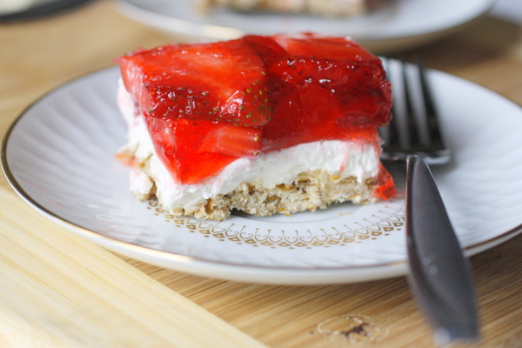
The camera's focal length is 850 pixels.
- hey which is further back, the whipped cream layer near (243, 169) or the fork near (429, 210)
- My answer is the whipped cream layer.
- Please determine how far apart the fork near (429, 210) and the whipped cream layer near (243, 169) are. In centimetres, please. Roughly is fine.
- Around 7cm, point to point.
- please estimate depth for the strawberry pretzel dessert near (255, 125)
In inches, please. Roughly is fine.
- About 11in.
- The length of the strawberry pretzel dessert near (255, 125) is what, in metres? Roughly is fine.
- About 0.09m, I think.
